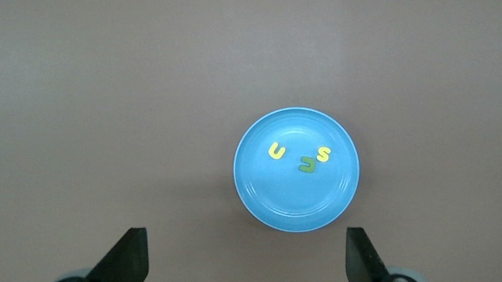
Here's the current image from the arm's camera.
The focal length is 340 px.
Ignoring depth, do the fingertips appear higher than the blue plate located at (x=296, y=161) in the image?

No.

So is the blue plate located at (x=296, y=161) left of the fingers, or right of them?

The answer is right.

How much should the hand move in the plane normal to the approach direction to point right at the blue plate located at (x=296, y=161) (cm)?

Move the gripper 5.4 cm to the right and 6.0 cm down.

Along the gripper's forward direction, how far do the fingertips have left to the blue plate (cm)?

37.8 cm or so.

